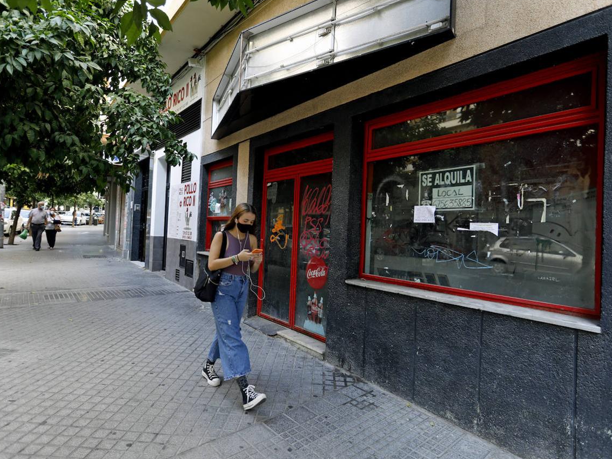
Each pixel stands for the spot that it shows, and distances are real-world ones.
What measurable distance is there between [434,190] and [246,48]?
304 cm

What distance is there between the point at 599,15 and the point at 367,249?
2.77 metres

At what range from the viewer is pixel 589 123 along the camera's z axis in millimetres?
2640

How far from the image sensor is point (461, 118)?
3.41 m

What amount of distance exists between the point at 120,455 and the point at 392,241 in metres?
3.01

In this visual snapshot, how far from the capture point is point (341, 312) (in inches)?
165

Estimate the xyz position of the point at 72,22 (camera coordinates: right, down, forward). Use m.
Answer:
(-2.97, -2.63, 4.65)

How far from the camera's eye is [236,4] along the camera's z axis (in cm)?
302

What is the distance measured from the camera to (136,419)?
3.01 m

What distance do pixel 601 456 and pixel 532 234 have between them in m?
1.51

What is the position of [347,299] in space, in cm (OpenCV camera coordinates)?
(46, 78, 412)

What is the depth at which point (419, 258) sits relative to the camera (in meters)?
3.68

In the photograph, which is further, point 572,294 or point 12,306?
point 12,306

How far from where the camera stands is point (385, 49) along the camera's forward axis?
3310 millimetres

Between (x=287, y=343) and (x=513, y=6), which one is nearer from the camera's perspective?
(x=513, y=6)

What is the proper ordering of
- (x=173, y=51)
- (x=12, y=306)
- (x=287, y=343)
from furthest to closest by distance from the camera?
1. (x=173, y=51)
2. (x=12, y=306)
3. (x=287, y=343)

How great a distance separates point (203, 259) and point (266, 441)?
5206mm

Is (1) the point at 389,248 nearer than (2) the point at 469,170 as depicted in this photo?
No

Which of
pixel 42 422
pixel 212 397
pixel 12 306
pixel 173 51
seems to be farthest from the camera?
pixel 173 51

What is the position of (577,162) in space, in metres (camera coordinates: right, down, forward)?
(2.00, -0.50, 2.71)

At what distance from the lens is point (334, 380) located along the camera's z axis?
153 inches

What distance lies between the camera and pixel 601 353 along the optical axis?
232cm

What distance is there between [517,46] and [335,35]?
5.62 ft
